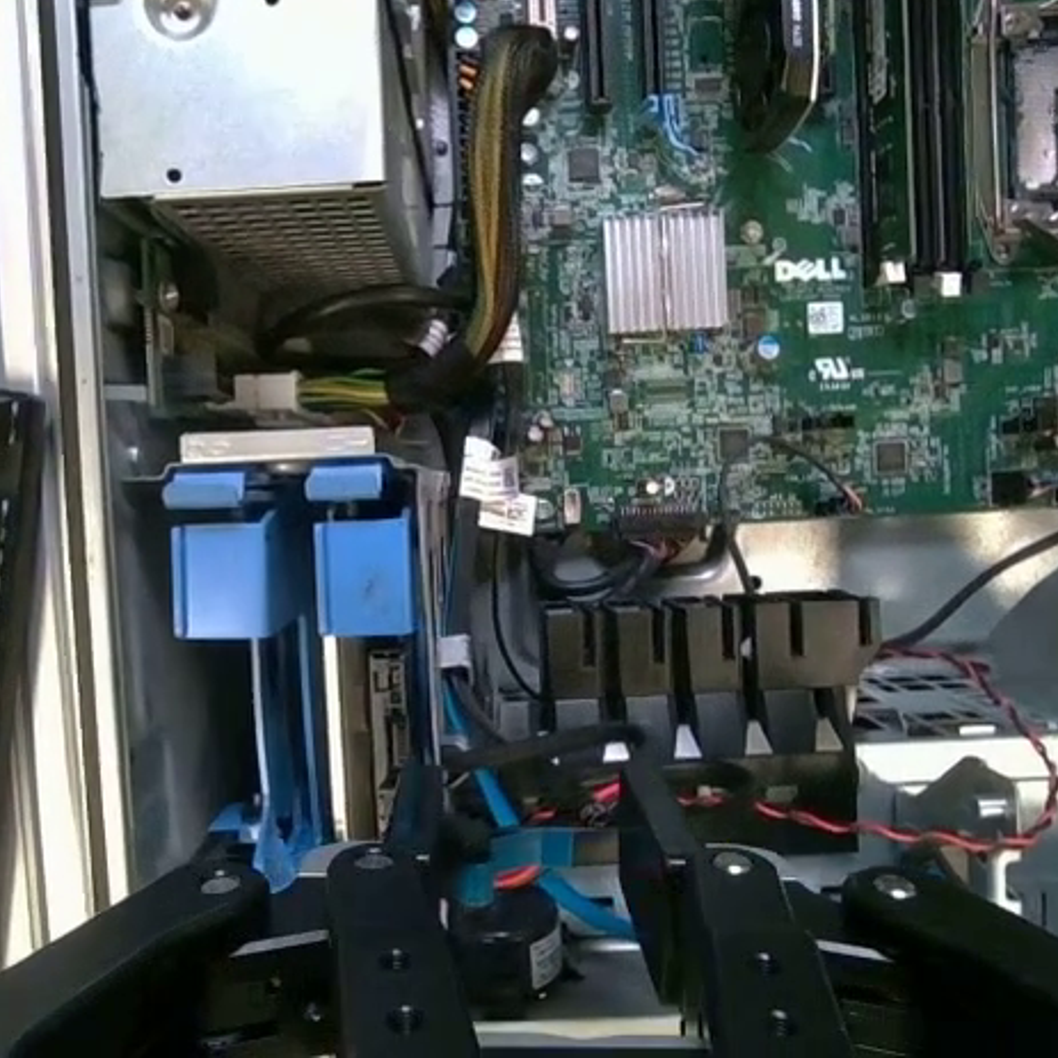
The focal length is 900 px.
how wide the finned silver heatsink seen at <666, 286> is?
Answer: 4.4 cm
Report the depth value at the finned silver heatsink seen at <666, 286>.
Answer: 32.7 cm
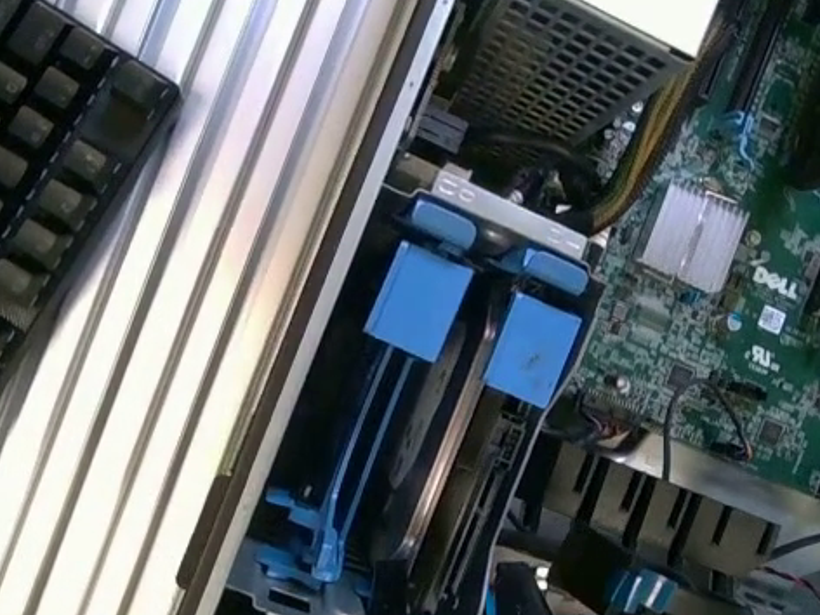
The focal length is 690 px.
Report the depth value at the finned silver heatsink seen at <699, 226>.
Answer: 32.8 cm
